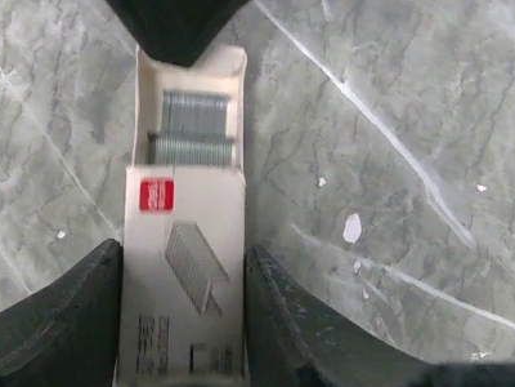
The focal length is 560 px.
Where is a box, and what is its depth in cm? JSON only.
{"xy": [182, 314], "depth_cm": 13.3}
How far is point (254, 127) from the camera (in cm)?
16.2
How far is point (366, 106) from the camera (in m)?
0.162
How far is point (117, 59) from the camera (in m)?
0.169
